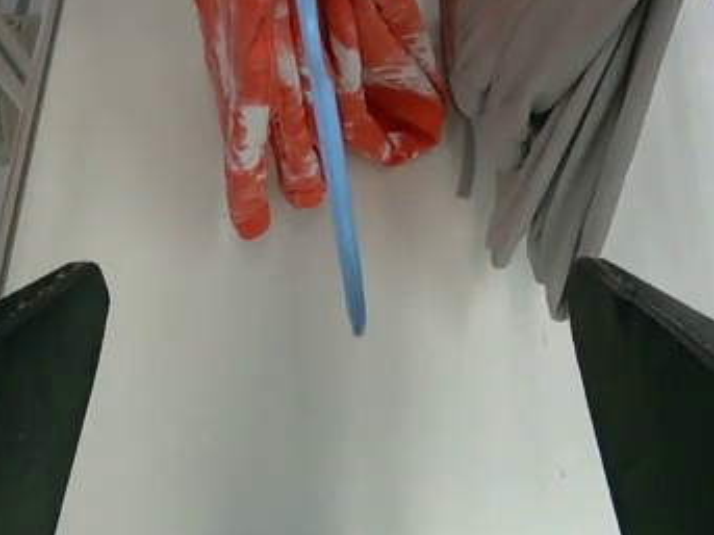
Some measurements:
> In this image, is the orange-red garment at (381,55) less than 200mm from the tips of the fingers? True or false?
false
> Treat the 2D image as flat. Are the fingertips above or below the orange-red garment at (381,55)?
below
